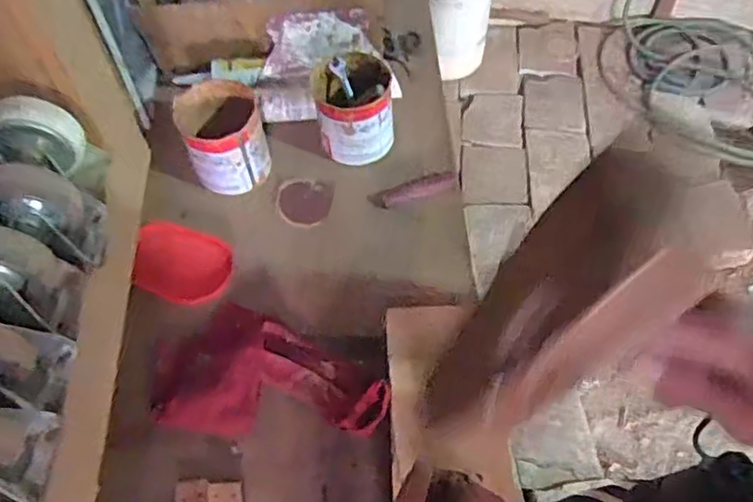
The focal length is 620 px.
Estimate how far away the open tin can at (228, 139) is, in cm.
83.8
